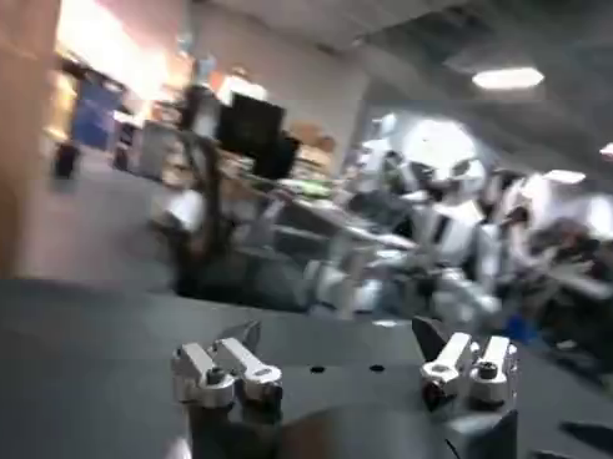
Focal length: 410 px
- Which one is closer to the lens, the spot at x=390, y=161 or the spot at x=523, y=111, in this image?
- The spot at x=390, y=161.
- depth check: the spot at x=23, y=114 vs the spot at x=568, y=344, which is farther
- The spot at x=568, y=344.
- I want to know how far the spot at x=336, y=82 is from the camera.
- 6.01 m.
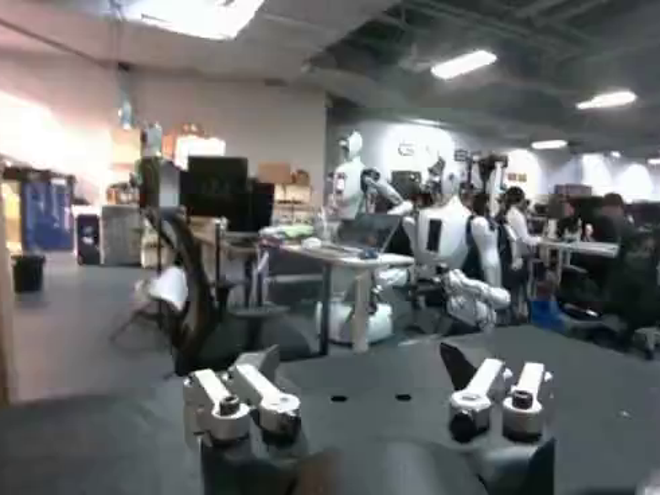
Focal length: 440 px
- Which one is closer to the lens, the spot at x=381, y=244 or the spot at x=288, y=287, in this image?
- The spot at x=381, y=244.
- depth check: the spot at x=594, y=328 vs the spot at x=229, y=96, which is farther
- The spot at x=229, y=96.
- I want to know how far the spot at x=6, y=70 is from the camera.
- 5.17 m.
